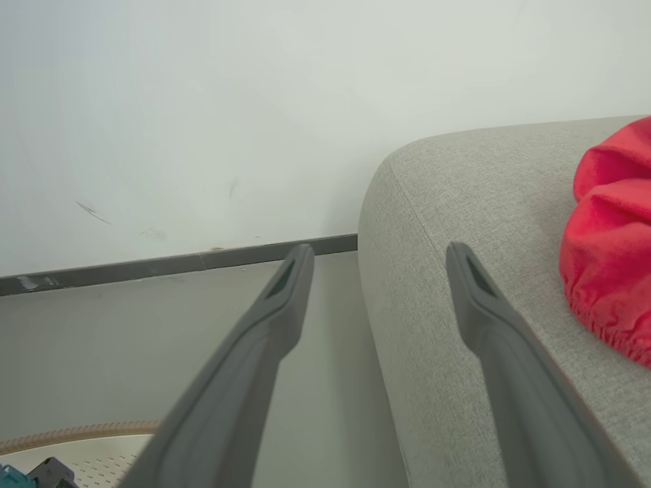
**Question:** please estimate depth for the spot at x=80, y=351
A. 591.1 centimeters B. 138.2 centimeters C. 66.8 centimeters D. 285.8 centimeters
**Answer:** C.

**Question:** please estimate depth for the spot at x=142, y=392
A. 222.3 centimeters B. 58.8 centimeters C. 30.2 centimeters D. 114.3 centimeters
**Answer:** B.

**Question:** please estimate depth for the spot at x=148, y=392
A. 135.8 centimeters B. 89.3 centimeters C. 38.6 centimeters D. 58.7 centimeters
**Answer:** D.

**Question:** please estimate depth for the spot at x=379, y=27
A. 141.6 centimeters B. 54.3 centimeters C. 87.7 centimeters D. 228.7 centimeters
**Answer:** B.

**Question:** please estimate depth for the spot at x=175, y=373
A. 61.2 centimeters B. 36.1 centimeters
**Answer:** A.

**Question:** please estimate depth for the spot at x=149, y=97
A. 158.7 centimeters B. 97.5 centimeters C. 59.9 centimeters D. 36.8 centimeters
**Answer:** C.

